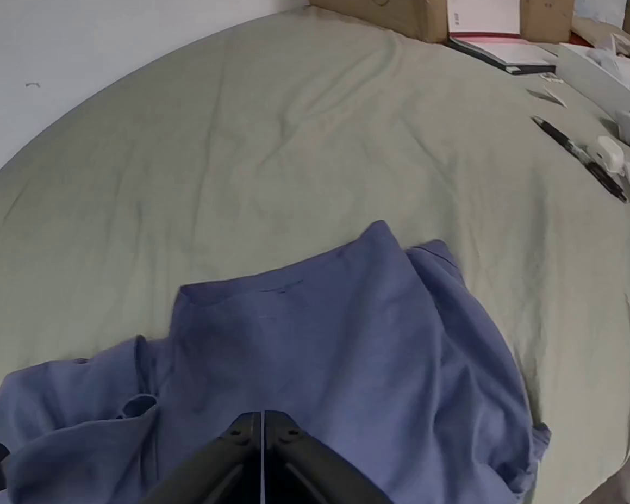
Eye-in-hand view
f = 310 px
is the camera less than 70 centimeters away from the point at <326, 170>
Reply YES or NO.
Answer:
YES
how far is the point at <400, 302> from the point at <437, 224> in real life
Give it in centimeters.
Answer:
8.2 centimeters
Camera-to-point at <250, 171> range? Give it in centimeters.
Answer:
29.6 centimeters
